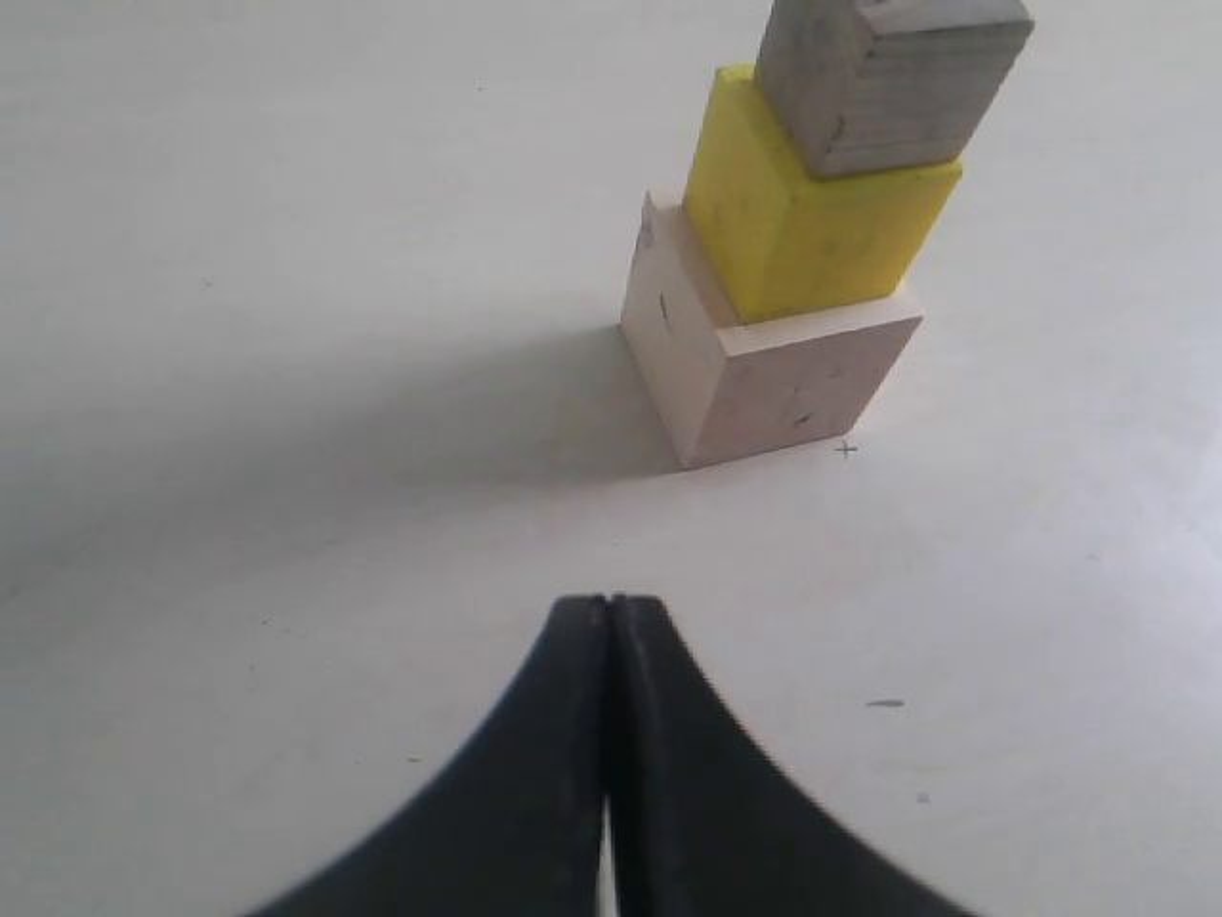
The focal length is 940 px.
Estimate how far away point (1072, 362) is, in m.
0.443
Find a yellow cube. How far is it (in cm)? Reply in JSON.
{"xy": [799, 243], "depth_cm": 29.5}
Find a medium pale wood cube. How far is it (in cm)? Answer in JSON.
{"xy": [739, 390], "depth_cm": 33.7}
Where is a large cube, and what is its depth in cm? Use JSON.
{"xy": [881, 85], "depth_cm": 25.1}
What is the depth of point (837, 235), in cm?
29.7
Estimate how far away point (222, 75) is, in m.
0.472
